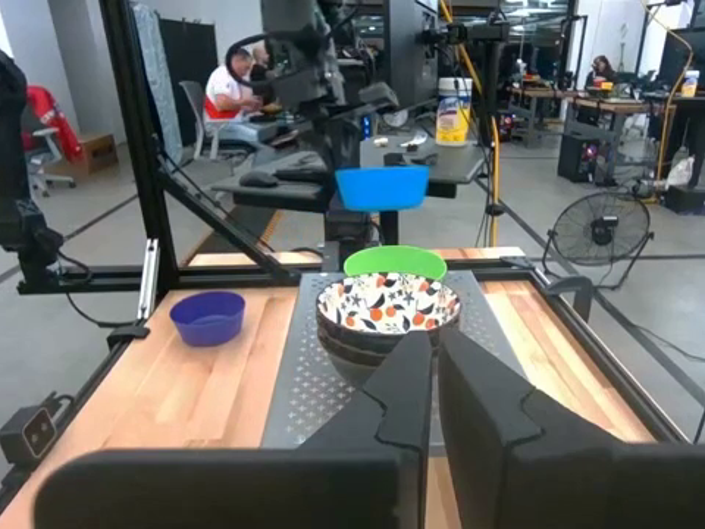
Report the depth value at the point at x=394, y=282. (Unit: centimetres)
The point at x=394, y=282 sits about 44.4 centimetres away.
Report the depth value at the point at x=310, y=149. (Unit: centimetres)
The point at x=310, y=149 sits about 63.8 centimetres away.
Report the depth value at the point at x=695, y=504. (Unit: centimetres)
The point at x=695, y=504 sits about 3.3 centimetres away.
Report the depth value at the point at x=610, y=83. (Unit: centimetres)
The point at x=610, y=83 sits about 489.6 centimetres away.
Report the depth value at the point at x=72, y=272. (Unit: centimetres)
The point at x=72, y=272 sits about 98.5 centimetres away.
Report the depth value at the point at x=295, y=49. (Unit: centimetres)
The point at x=295, y=49 sits about 56.2 centimetres away.
